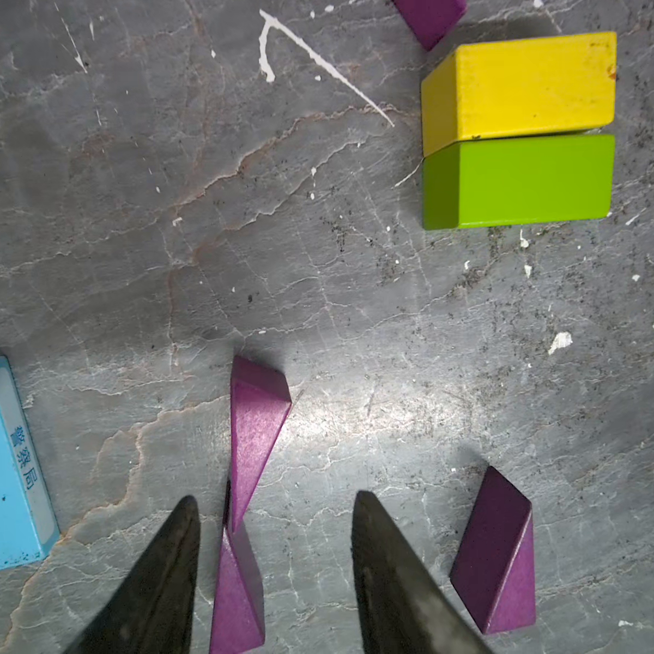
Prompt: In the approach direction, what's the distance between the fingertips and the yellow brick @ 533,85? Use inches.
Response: ~3.4 in

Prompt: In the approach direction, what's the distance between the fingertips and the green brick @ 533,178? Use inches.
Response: ~3.1 in

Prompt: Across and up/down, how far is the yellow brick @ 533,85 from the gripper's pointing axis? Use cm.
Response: 9.2 cm to the right, 9.7 cm up

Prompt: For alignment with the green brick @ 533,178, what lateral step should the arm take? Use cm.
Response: 9.5 cm to the right

